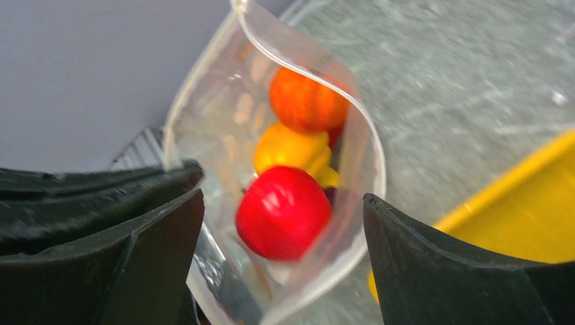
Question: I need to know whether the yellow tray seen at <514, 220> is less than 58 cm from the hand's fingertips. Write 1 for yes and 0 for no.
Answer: 1

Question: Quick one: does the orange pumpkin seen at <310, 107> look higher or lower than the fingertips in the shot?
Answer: higher

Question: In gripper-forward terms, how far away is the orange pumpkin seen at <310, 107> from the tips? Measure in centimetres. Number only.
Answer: 11.7

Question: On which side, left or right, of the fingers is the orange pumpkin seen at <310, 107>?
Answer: right

